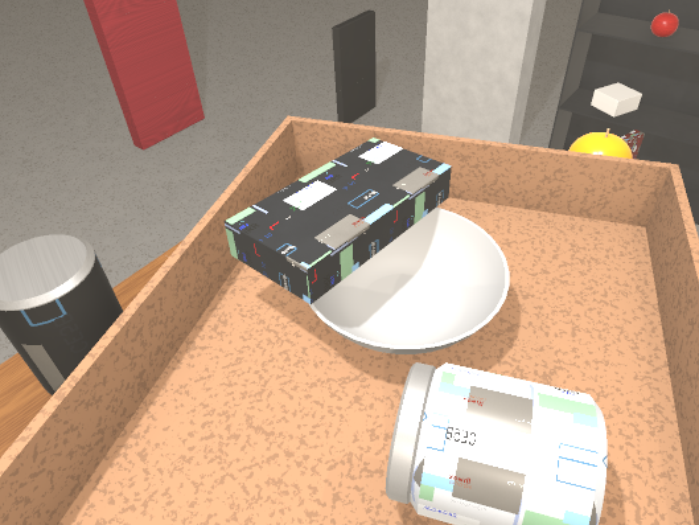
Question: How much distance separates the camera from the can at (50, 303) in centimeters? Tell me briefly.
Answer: Approximately 35.4 centimetres.

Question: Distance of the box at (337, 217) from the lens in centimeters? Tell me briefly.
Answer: 42.2 centimetres, roughly.

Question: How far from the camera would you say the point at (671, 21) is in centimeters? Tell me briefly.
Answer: 144.1 centimetres or so.

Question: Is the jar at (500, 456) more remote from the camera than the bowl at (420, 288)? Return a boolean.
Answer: False

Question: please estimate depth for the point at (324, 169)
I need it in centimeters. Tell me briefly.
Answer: Depth: 48.1 centimetres.

